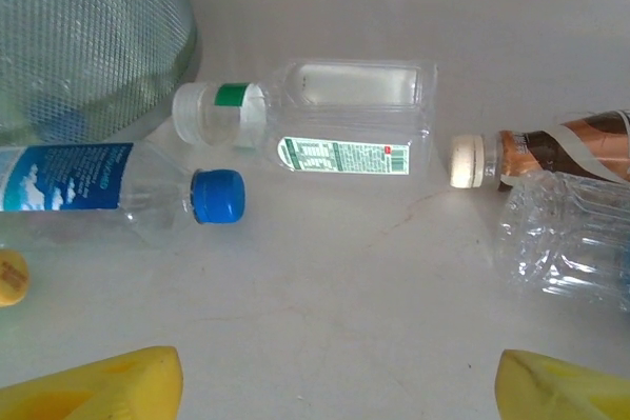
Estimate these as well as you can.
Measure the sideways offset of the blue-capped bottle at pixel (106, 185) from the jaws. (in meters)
It's 0.118 meters left.
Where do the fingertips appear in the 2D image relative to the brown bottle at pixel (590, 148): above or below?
In the 2D image, the fingertips are below the brown bottle at pixel (590, 148).
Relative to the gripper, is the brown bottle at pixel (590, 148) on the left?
No
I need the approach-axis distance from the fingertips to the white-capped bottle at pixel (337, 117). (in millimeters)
The white-capped bottle at pixel (337, 117) is 162 millimeters ahead.
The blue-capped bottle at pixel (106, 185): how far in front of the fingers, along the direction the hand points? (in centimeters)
It's 12.5 centimeters.
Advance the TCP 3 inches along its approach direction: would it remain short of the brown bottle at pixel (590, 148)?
Yes
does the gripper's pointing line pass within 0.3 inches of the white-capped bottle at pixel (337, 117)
No
